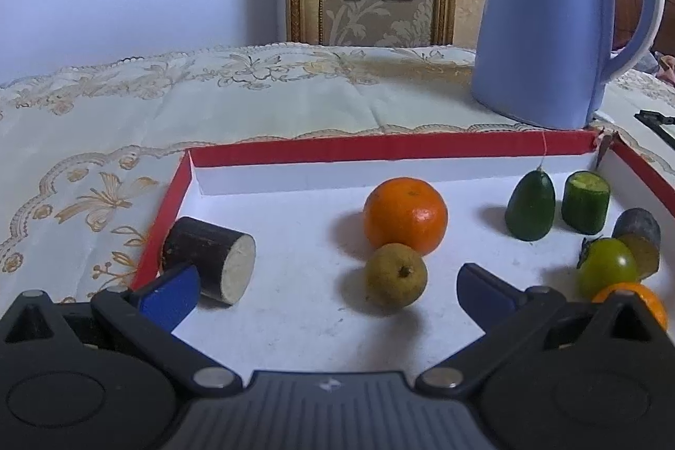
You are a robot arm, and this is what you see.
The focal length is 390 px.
Operator: If I'm looking through this camera, how far away is the small brown pear at (396, 277)?
Robot: about 6.2 inches
Operator: Quick one: is the small brown pear at (396, 277) under 0.46 inches wide? Write 1 for yes and 0 for no.
Robot: 0
Operator: Which is at a greater distance from the camera, the blue electric kettle at (549, 13) or the shallow red-rimmed box at (445, 142)?
Robot: the blue electric kettle
Operator: At what distance from the camera does the green tomato at (607, 267) appear?
Robot: about 5.9 inches
